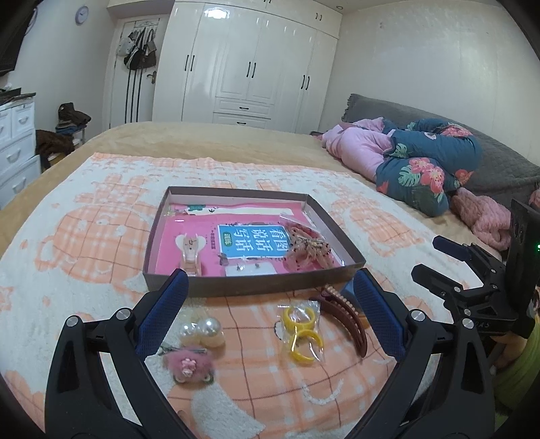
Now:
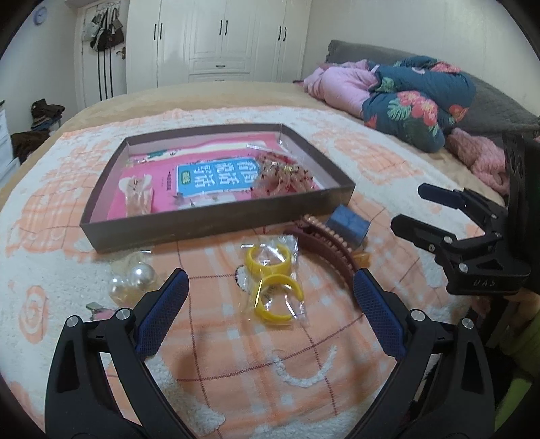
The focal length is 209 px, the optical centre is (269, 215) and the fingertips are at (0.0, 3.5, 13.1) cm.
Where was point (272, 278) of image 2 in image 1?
[303, 332]
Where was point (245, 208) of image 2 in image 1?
[282, 278]
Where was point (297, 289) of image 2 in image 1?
[319, 340]
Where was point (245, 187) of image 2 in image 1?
[278, 255]
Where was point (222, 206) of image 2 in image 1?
[265, 276]
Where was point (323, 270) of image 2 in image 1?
[336, 327]
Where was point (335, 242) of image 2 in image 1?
[347, 308]
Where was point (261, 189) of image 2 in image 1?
[291, 259]
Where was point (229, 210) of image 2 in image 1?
[270, 279]
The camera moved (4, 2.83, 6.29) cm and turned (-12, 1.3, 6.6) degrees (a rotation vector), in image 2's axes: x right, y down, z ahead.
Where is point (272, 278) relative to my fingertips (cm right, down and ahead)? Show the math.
Same point in image 1: (303, 332)
Lens distortion: too large to triangulate
Estimated depth ≈ 14.9 cm
Right of the camera ≈ 0.2 cm
Down from the camera ≈ 4.7 cm
Offset = (right, down, depth) − fingertips = (0.2, 4.7, 14.9) − (0.0, 3.5, 13.1) = (0.2, 1.2, 1.8) cm
If I closed now, would that point be between the fingertips? maybe
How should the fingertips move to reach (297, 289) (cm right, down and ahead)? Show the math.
Same point in image 1: (319, 340)
Lens distortion: too large to triangulate
Estimated depth ≈ 14.9 cm
Right of the camera ≈ 2.1 cm
Down from the camera ≈ 5.6 cm
Offset = (right, down, depth) − fingertips = (2.1, 5.6, 14.9) − (0.0, 3.5, 13.1) = (2.1, 2.1, 1.8) cm
If I closed now, would that point be between the fingertips? no
